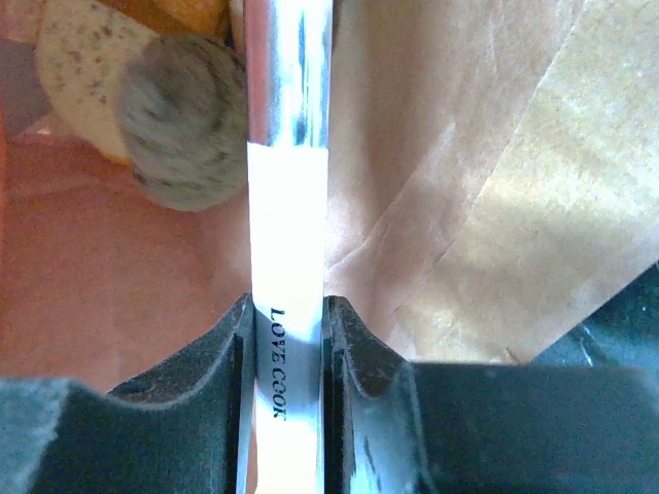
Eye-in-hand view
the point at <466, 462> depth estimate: 31 mm
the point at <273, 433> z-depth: 126 mm
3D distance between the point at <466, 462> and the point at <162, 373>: 64 mm
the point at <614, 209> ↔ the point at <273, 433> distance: 124 mm
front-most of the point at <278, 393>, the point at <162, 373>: the point at <162, 373>
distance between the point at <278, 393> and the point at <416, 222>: 105 mm
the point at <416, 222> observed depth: 198 mm
